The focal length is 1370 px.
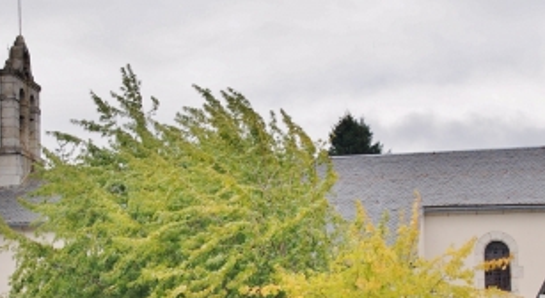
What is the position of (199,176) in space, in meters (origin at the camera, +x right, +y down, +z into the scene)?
(-1.40, 0.53, 26.28)

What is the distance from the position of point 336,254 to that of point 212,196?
2.58 m

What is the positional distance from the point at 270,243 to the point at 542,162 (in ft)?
64.0

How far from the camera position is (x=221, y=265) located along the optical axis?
2494 cm

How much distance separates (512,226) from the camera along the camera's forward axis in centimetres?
4107

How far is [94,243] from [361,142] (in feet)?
133

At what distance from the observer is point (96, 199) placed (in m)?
27.8

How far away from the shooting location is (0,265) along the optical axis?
47.2 meters

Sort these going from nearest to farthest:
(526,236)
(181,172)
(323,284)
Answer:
(323,284) → (181,172) → (526,236)

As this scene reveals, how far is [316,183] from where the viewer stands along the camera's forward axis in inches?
1041

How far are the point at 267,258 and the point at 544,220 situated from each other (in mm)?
17635

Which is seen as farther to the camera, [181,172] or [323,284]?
[181,172]

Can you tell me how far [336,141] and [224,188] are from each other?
140ft

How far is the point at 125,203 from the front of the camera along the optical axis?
1147 inches

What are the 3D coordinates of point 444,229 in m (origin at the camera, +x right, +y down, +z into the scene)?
(5.22, 2.45, 41.64)

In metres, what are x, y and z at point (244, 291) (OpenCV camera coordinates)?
(-0.50, 2.52, 24.10)

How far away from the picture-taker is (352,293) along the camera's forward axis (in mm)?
22106

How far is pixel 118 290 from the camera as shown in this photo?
27229 millimetres

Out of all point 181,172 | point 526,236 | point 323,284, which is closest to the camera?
point 323,284

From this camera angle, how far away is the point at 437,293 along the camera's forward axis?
22.7 m

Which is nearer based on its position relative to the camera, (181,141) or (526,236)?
(181,141)

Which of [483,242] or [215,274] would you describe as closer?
[215,274]

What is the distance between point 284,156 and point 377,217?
15.3 metres
